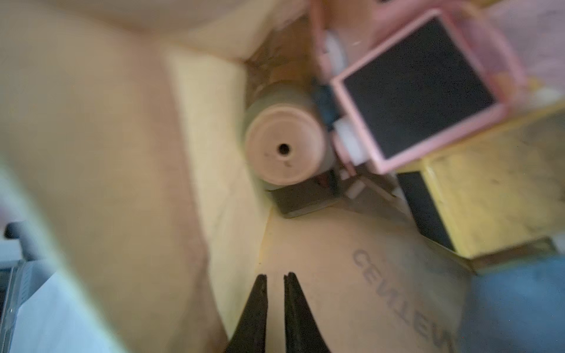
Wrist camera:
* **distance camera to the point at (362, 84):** 96 mm
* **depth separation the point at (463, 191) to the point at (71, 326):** 265 mm
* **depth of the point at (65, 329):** 363 mm
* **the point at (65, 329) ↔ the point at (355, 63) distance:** 597 mm
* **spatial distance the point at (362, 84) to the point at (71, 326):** 582 mm
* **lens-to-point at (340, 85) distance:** 98 mm
